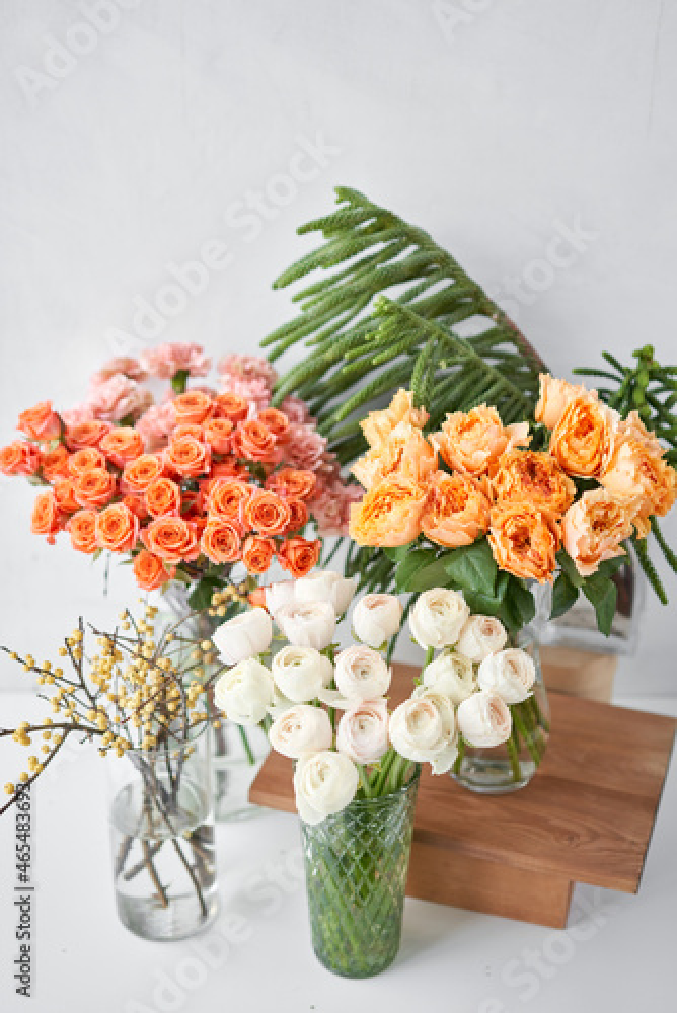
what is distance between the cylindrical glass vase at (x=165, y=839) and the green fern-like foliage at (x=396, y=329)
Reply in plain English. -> That's roughly 0.55 m.
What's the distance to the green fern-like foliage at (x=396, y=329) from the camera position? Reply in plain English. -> It's roughly 1.67 m from the lens.
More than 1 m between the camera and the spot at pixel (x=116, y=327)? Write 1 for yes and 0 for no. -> 1
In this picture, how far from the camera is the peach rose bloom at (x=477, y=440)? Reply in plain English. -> Maybe 1.48 m.
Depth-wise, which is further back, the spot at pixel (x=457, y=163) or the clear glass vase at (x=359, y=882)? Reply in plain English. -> It would be the spot at pixel (x=457, y=163).
